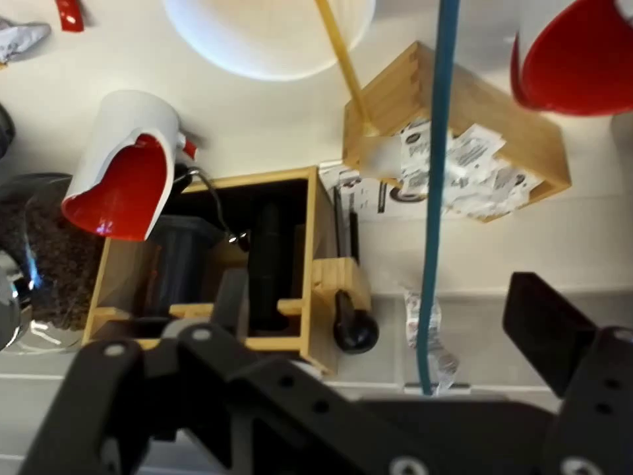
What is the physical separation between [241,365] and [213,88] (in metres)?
0.358

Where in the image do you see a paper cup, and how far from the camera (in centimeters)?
(255, 71), 24.1 centimeters

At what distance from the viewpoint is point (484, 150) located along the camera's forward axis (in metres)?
0.371

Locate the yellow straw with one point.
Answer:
(344, 63)

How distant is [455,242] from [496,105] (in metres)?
0.224

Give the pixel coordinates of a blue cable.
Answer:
(436, 198)

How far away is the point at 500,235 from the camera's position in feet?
1.904

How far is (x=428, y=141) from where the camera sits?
372 mm

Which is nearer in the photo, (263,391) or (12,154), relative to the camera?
(263,391)

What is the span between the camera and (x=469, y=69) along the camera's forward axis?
0.390 m

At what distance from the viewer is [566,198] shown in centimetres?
57.0

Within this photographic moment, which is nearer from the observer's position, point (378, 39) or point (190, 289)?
point (378, 39)

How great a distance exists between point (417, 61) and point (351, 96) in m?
0.067

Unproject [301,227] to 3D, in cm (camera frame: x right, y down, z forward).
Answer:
(-1.8, -1.2, 57.9)

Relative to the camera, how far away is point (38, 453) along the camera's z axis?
0.077 metres

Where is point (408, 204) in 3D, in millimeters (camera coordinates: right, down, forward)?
(107, -39, 578)

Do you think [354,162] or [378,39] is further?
[354,162]

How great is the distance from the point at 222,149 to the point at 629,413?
0.451m

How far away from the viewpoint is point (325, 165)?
51.0cm

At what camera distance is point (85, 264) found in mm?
545
